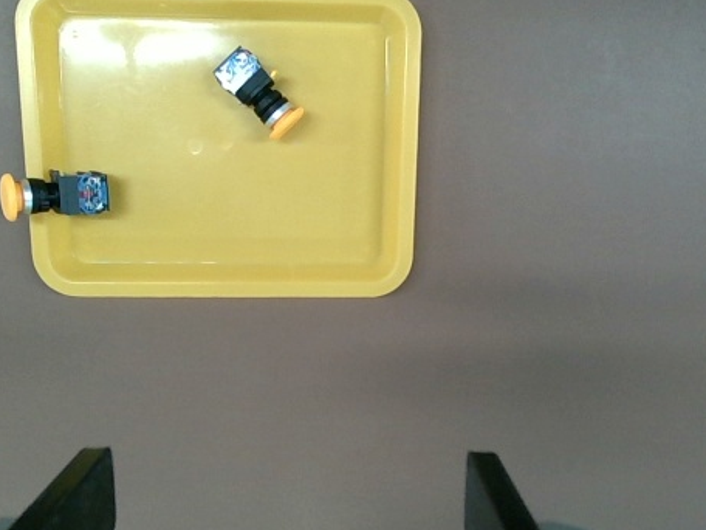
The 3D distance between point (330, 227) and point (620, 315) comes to 0.299 metres.
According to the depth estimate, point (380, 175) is 0.552 metres from the camera.
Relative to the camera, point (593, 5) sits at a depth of 0.534 metres.
